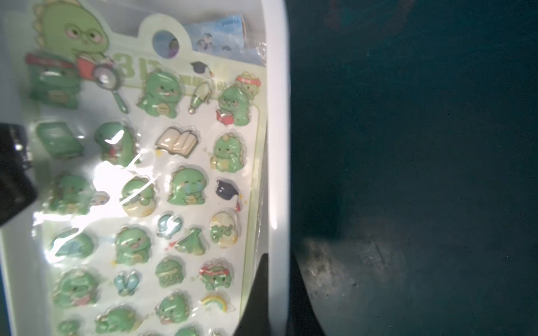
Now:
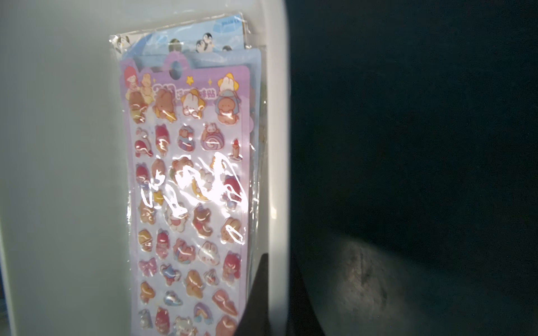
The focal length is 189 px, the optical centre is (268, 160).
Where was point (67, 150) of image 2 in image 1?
out of view
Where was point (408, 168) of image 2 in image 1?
[299, 180]
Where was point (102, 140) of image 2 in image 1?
out of view
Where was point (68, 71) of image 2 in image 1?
out of view
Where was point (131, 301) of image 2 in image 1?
out of view
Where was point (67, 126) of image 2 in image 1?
out of view
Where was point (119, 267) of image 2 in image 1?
out of view
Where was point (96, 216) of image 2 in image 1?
out of view
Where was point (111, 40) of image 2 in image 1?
out of view
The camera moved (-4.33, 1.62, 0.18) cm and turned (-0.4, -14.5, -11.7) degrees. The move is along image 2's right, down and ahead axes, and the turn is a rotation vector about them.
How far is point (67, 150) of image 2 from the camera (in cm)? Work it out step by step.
Same point in image 1: out of view, so can't triangulate
Depth ≈ 11.8 cm
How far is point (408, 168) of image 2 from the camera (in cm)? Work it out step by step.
Same point in image 1: (299, 180)
Lens distortion: small
Corrected for the turn = (299, 180) rotated by (0.4, 14.5, 11.7) degrees = (346, 192)
Parallax in x = 346 - 408 = -62 px
Pixels from centre = 346 - 268 = 78 px
Depth = (focal length × move right - pixels from centre × move ahead) / parallax = (189 × (-4.33) - 78 × 0.18) / (-62) = (-818.37 - 14.04) / (-62) = -832.41 / (-62) = 13.4 cm
